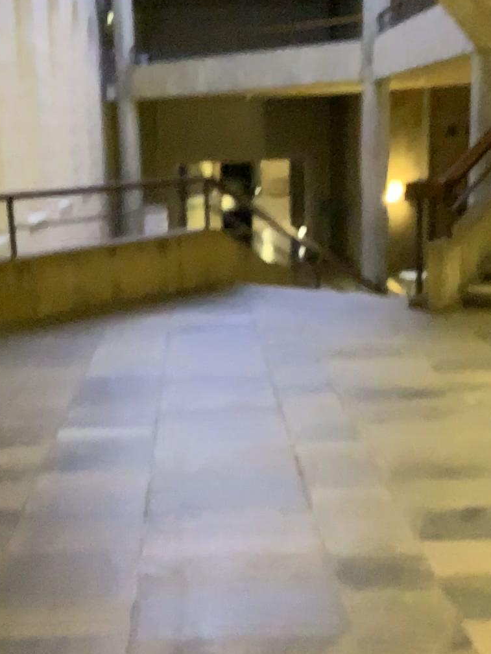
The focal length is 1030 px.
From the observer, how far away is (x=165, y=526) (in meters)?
3.61

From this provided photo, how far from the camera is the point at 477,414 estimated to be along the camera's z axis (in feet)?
16.2

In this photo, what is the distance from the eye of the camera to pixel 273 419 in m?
4.88

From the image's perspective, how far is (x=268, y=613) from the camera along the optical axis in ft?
9.64

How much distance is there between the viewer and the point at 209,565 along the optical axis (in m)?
3.29

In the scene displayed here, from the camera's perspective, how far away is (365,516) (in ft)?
12.1
